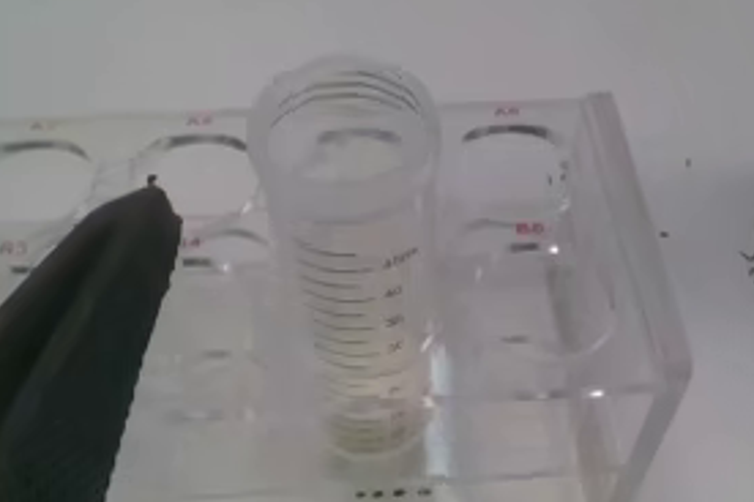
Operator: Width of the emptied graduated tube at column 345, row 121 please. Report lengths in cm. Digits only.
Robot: 2.6
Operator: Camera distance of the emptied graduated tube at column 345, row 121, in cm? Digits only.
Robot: 14.2
